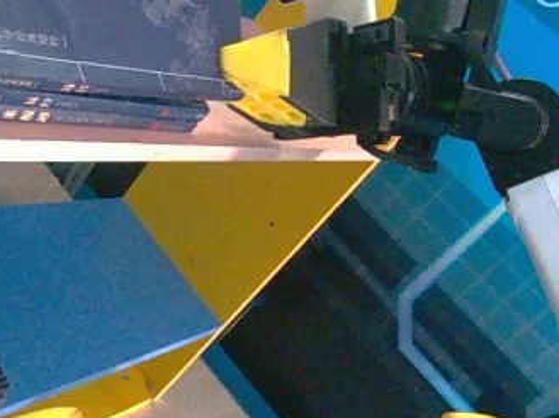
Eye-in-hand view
Could you estimate how far the surface at <349, 170> is from the camera? Roughly is fine.

The camera is 656 mm from the surface at <349, 170>.

Could you estimate how far the surface at <488, 146> is from the camera? Roughly is fine.

The camera is 419 mm from the surface at <488, 146>.

Could you estimate how far the surface at <112, 378> is from the camera? Roughly is fine.

The camera is 755 mm from the surface at <112, 378>.

Could you estimate how far the surface at <347, 271> is from the camera? Roughly is fine.

The camera is 881 mm from the surface at <347, 271>.

Could you estimate how far the surface at <296, 12> is from the camera? Roughly is fine.

The camera is 660 mm from the surface at <296, 12>.

